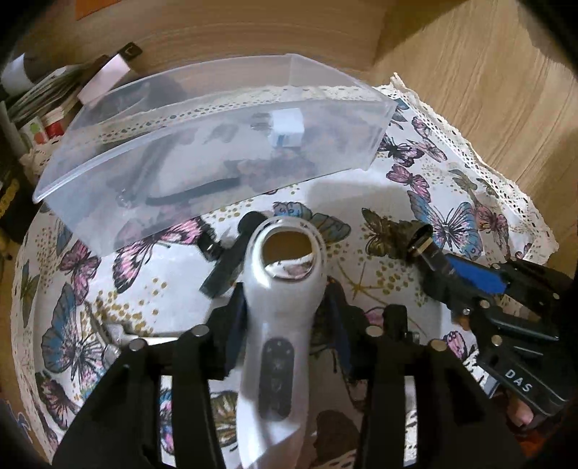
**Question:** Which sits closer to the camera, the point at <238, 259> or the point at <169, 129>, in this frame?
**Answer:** the point at <169, 129>

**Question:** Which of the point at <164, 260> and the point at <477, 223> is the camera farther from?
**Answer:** the point at <477, 223>

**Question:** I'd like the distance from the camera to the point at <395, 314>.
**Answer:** 12 centimetres

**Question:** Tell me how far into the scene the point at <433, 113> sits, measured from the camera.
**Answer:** 26 centimetres

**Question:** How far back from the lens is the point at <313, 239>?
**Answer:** 11 centimetres

